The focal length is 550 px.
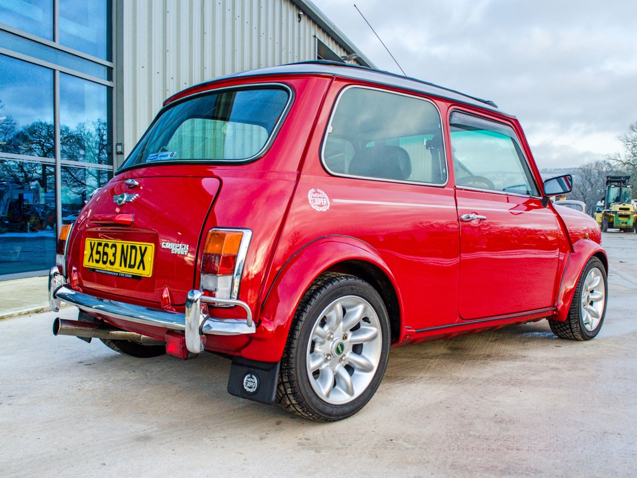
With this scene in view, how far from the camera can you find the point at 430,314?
10.5 feet

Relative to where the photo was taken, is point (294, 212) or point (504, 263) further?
point (504, 263)

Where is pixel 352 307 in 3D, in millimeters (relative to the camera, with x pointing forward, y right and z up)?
(2781, 174, -346)

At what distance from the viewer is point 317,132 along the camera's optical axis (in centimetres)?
283

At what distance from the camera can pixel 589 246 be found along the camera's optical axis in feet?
14.8

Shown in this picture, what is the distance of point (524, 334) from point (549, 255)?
1171 millimetres

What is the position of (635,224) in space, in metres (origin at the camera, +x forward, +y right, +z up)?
(33.46, 19.33, 0.87)

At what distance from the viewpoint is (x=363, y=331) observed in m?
2.83

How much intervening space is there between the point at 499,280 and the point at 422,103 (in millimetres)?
1259

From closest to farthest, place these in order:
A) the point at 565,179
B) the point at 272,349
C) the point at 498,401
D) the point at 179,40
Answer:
1. the point at 272,349
2. the point at 498,401
3. the point at 565,179
4. the point at 179,40

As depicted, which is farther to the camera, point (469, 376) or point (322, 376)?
point (469, 376)

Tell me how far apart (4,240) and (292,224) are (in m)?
6.57

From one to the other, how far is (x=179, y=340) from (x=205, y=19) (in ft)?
31.4

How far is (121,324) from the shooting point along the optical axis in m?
2.86

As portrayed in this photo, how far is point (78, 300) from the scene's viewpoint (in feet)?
9.42

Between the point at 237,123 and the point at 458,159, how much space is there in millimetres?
1476

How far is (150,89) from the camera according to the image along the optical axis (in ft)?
31.7

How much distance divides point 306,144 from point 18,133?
6.59 m

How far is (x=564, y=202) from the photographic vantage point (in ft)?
24.8

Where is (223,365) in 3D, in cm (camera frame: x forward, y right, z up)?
(374, -65, -86)

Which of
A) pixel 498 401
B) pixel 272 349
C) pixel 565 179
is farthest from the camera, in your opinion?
pixel 565 179

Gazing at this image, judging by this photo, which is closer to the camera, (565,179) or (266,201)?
(266,201)

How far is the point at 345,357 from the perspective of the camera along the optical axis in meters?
2.78
